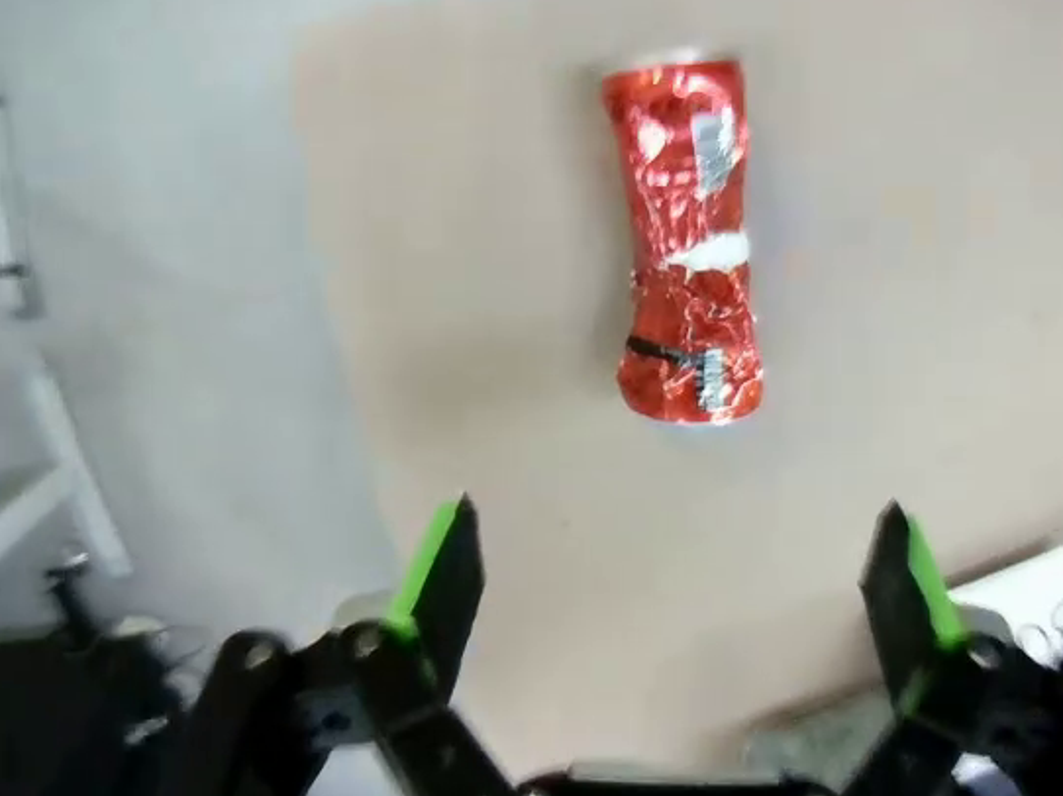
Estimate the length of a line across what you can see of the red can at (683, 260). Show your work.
Real size: about 12.8 cm
Opposite edges: (672, 56), (692, 422)
Size in the image = sqrt((692 - 672)^2 + (422 - 56)^2) = 367 px
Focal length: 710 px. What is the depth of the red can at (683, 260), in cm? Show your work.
Distance = focal length * real size / size in the image = 710 * 12.8 / 367 = 24.8 cm
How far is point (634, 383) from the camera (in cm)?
26.0
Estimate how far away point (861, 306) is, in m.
0.304
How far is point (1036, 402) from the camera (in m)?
0.351
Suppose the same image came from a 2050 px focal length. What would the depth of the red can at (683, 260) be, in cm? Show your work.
Distance = focal length * real size / size in the image = 2050 * 12.8 / 367 = 71.5 cm
